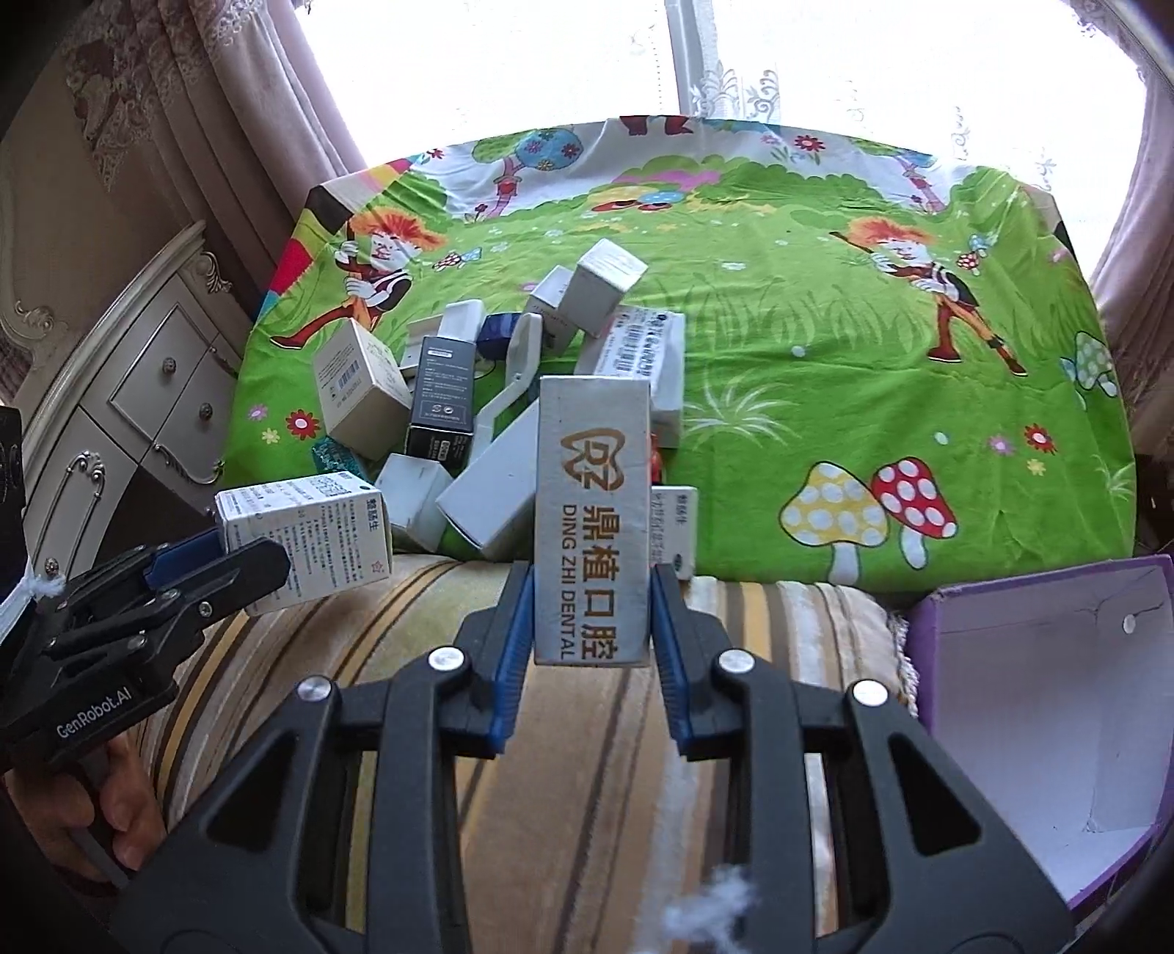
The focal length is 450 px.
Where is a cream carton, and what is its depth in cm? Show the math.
Position in the image: (593, 422)
Endpoints: (591, 664), (592, 376)
Apparent size = sqrt((592 - 591)**2 + (664 - 376)**2) = 288 px
Real size ~ 7.7 cm
Distance from the camera = focal length * real size / apparent size = 450 * 7.7 / 288 = 12.0 cm
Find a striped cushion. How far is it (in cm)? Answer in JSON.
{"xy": [585, 829], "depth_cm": 9.5}
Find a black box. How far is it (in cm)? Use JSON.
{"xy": [442, 402], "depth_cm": 26.0}
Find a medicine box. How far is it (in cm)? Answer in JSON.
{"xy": [365, 398], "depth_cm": 26.2}
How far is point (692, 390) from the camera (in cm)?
29.1
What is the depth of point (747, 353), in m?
0.300
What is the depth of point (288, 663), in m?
0.150
